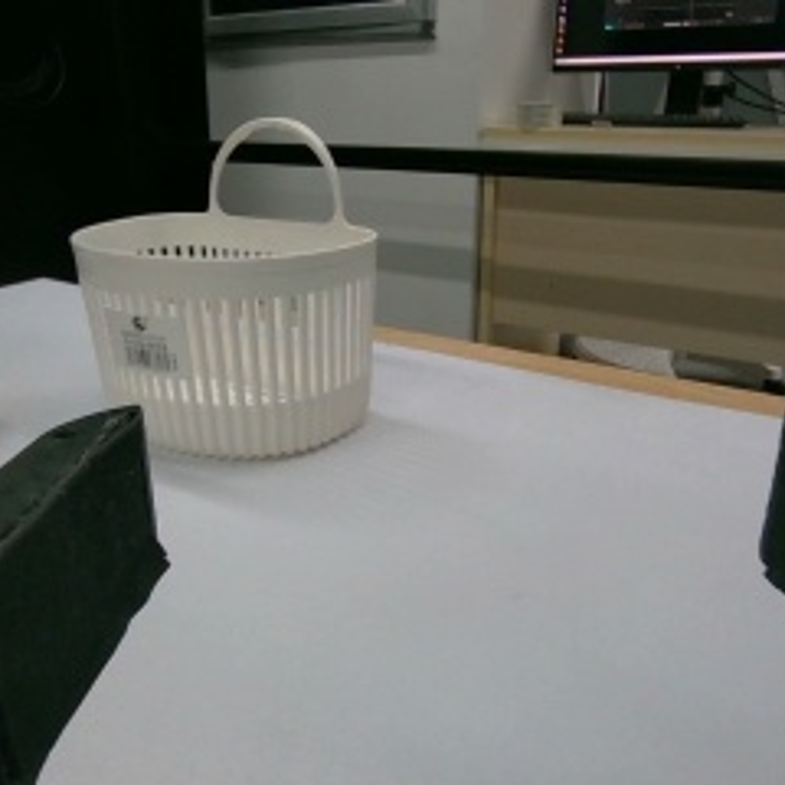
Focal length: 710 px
If the fingers spread to 0.35 meters, is the white basket near (227, 296) narrow enough for them?
Yes
Down or up in the picture: which way must the white basket near (227, 296) go to end up at the handle?
Up
Holding the camera still, in which sideways direction must the white basket near (227, 296) be moved to be centred in the image?
Right
